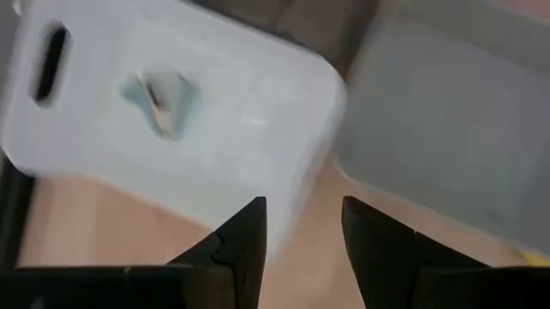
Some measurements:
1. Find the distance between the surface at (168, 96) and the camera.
about 23.7 centimetres
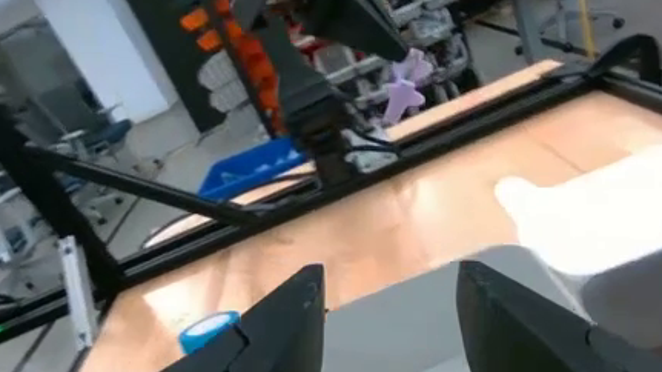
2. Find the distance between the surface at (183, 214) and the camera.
about 85.2 centimetres
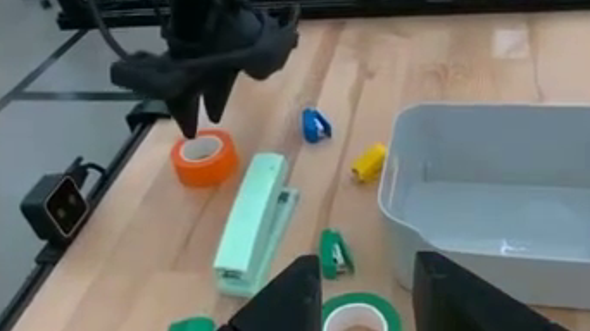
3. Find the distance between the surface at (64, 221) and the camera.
about 50.1 centimetres
